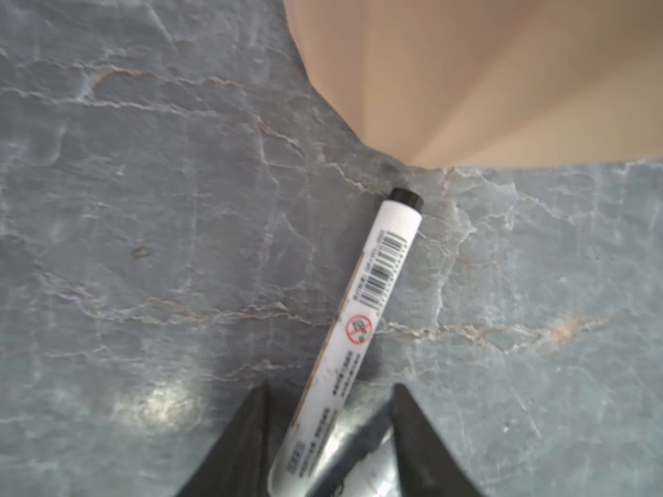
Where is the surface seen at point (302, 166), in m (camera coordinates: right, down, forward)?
(-0.010, -0.027, 0.098)

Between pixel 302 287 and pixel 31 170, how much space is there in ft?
0.290

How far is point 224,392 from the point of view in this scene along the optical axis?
0.096m

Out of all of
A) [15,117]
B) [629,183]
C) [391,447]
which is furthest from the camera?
[629,183]

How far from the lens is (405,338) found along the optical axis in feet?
0.360

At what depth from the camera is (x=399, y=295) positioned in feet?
0.356

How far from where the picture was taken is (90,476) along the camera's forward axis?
0.288 feet

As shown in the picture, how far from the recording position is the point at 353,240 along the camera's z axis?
103 millimetres

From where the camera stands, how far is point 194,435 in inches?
3.71

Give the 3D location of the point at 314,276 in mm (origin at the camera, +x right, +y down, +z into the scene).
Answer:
(-6, 9, 101)

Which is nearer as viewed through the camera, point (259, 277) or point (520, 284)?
point (259, 277)

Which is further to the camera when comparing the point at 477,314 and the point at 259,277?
the point at 477,314

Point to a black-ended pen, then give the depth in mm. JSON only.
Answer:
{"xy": [376, 280], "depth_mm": 101}

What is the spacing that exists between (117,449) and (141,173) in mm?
84

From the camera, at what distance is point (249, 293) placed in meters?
0.096

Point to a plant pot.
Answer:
(523,78)

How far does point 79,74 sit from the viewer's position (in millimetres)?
81

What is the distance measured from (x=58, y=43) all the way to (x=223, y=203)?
0.063m

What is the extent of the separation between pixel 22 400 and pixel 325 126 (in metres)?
0.125
